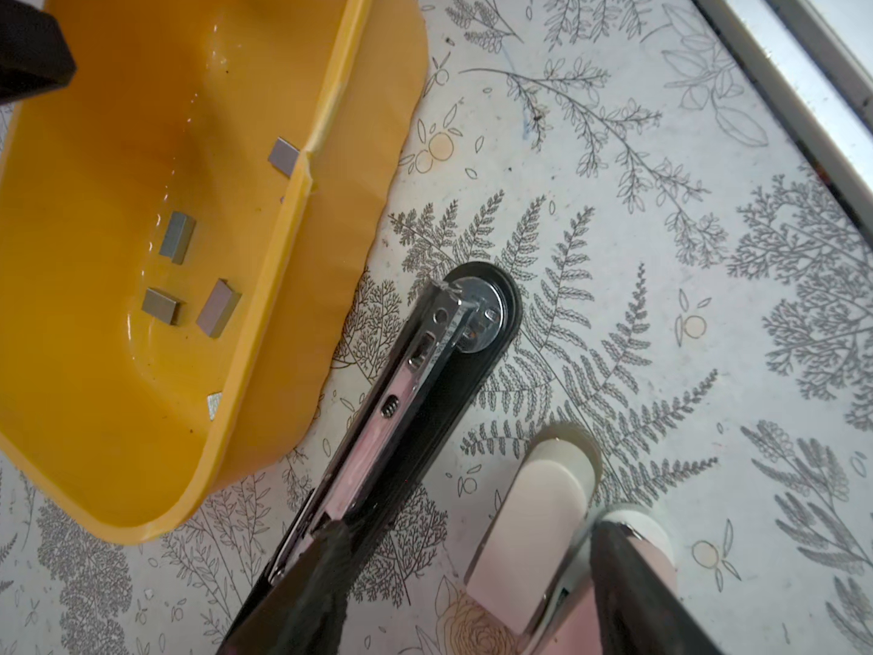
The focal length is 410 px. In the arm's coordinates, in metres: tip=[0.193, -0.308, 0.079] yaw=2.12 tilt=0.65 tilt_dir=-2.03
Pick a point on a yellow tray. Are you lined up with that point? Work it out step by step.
Yellow tray: at (245, 41)
Going straight down, the gripper lands at: (512, 491)
Gap right in the picture ≈ -0.155 m
Gap up in the picture ≈ 0.196 m
Picture right, in the arm's axes = (cos(yaw), sin(yaw)) = (cos(2.12), sin(2.12)) = (-0.522, 0.853)
Picture up, in the arm's axes = (-sin(yaw), cos(yaw)) = (-0.853, -0.522)
Move = gap right × picture right + gap up × picture up = -0.155 × (-0.522, 0.853) + 0.196 × (-0.853, -0.522) = (-0.086, -0.235) m
Target = tip + move = (0.193, -0.308) + (-0.086, -0.235) = (0.107, -0.543) m
Length of the move = √((-0.086)² + (-0.235)²) = 0.250 m
Lined up (within 0.02 m)? 0.250 ≥ 0.02, so no
